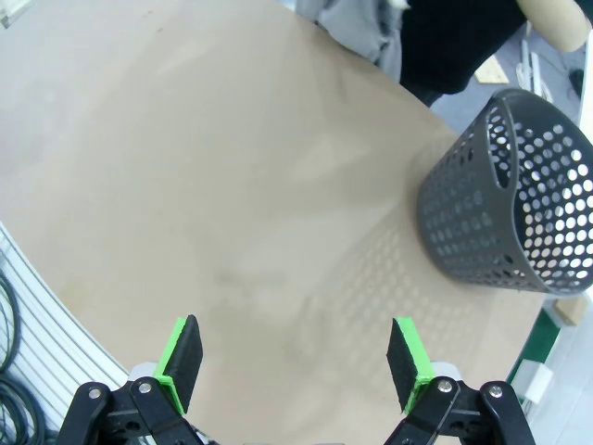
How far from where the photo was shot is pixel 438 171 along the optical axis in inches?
14.95

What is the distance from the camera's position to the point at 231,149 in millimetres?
430

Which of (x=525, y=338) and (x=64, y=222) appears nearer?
(x=64, y=222)

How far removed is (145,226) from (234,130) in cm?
17.5

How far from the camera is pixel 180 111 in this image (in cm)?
43.1

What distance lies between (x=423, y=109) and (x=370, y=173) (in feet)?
0.528

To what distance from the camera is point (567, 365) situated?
100.1cm

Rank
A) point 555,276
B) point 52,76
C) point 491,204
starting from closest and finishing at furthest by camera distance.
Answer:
point 491,204
point 555,276
point 52,76

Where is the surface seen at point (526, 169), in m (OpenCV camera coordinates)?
(0.311, -0.085, 0.374)

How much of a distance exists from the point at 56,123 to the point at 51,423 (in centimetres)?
54.2

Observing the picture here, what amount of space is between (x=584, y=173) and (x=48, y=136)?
2.413ft

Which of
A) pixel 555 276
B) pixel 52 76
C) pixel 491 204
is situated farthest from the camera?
pixel 52 76

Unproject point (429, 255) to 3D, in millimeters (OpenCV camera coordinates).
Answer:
(186, 33, 446)

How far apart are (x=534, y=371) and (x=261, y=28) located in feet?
4.757

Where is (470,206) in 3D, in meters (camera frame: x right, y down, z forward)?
(0.171, -0.025, 0.302)

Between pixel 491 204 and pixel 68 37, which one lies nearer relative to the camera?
pixel 491 204

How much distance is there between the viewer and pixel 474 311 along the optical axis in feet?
1.456

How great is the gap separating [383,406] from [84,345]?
491 mm

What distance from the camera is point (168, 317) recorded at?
37.9 cm

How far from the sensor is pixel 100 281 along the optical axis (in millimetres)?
372

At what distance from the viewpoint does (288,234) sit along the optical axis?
0.421m

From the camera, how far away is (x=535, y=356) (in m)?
1.097

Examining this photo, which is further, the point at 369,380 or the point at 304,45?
the point at 304,45
